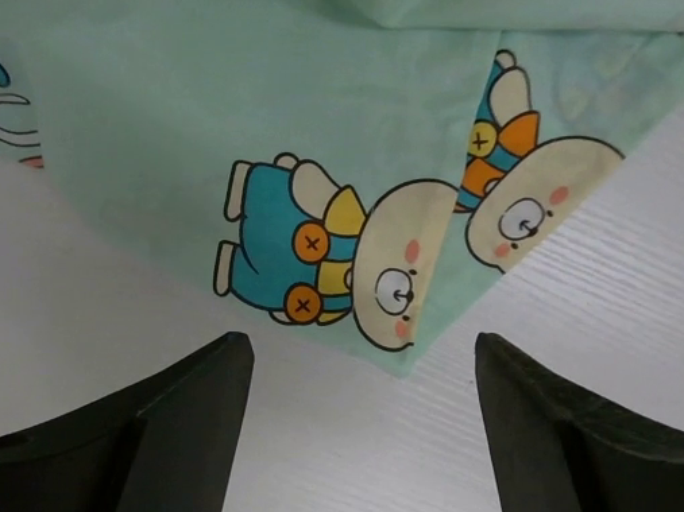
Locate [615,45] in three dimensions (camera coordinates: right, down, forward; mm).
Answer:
(114, -88, 215)

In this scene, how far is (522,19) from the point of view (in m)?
0.20

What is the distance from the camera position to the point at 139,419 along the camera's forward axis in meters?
0.09

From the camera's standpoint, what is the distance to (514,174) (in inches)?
8.67

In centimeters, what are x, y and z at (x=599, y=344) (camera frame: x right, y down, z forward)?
(11.5, 3.9, 22.5)

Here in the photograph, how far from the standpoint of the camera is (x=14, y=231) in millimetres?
222

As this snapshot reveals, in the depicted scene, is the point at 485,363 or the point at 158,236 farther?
the point at 158,236

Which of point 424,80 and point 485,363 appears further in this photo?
point 424,80

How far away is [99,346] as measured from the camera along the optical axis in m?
0.23

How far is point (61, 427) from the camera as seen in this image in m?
0.08

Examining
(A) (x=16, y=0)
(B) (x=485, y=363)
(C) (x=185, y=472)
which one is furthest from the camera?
(A) (x=16, y=0)

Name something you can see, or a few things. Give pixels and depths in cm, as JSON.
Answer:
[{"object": "mint-green cartoon-print placemat", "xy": [216, 76], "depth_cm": 21.7}]

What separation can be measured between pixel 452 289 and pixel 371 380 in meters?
0.05

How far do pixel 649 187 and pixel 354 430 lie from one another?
0.547ft

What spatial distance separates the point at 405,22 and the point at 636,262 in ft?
0.46

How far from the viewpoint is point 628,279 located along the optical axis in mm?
223

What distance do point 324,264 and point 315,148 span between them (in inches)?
1.87

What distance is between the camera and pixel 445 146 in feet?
0.72
